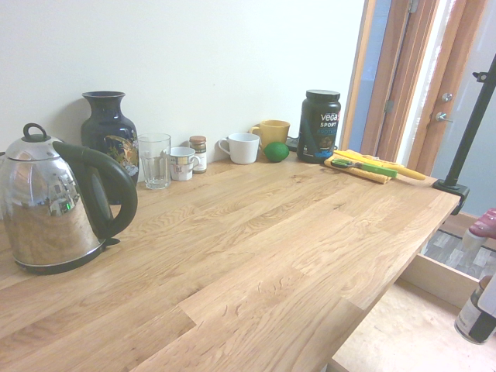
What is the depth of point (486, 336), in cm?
45.2
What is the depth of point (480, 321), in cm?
45.0
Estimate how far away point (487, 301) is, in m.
0.375
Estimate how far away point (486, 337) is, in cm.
45.3
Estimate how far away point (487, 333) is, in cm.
44.9
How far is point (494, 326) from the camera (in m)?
0.437
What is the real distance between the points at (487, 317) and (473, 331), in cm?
4.2
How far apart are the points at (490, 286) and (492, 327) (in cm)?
12.1
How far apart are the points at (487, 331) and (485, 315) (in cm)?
3.0
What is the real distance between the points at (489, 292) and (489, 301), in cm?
1.1
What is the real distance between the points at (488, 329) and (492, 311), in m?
0.105
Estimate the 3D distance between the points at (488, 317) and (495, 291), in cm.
10.6
